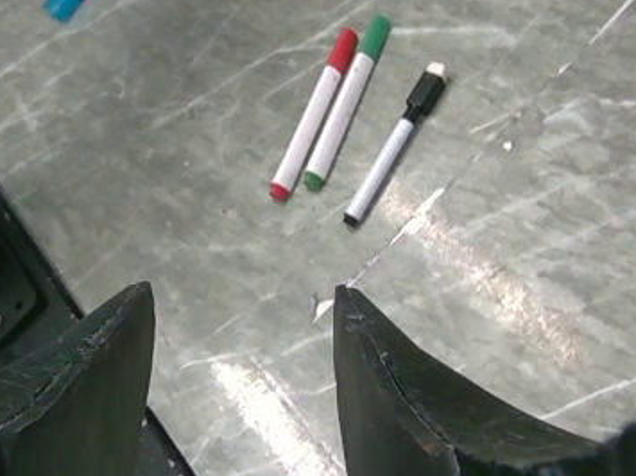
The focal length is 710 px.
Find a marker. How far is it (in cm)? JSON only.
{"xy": [427, 90], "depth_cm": 41.7}
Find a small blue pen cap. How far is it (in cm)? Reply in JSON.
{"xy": [65, 0], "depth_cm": 59.3}
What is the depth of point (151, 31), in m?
0.551
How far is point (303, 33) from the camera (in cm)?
48.7
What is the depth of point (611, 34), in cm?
39.5
